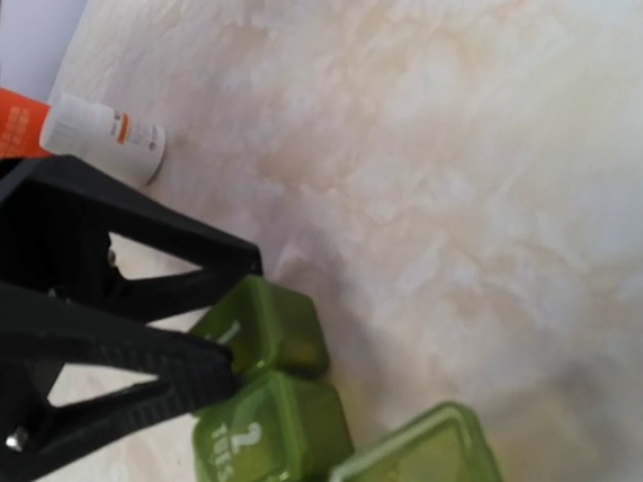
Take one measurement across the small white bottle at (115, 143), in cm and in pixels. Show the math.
Real size ≈ 6.0 cm
Edge pixels: (49, 115), (160, 163)
Size in pixels = √((160 - 49)² + (163 - 115)²) = 121 px
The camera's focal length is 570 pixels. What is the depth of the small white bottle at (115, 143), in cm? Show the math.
Distance = focal length · real size / size in pixels = 570 · 6.0 / 121 = 28.3 cm
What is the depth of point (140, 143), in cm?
27.8
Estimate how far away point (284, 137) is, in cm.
20.5
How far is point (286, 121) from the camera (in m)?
0.207
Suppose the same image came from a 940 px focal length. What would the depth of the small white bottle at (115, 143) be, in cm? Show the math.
Distance = focal length · real size / size in pixels = 940 · 6.0 / 121 = 46.6 cm
